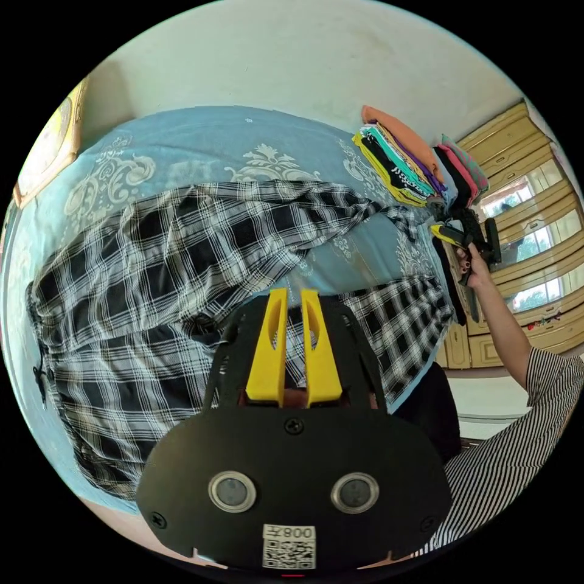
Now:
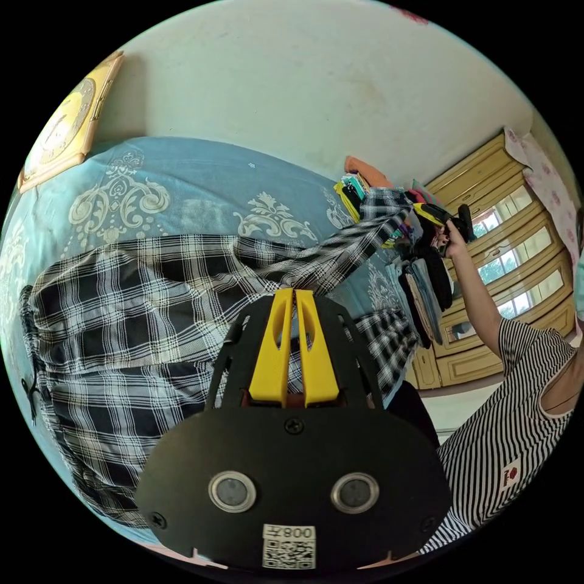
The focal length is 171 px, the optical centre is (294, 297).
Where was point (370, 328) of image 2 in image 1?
[397, 297]
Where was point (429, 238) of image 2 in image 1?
[465, 199]
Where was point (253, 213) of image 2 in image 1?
[249, 166]
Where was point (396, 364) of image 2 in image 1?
[426, 342]
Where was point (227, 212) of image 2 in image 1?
[217, 168]
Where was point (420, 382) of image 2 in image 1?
[450, 361]
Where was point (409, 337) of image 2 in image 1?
[442, 311]
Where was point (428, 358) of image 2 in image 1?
[460, 336]
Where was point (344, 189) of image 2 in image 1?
[364, 140]
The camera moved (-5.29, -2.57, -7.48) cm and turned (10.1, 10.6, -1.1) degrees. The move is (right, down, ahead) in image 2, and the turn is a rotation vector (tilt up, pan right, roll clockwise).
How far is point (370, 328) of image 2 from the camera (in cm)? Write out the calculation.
Same point in image 1: (397, 297)
Lens distortion: too large to triangulate
Depth ≈ 52.3 cm
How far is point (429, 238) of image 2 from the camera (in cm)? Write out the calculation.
Same point in image 1: (465, 199)
Lens distortion: too large to triangulate
Depth ≈ 93.4 cm
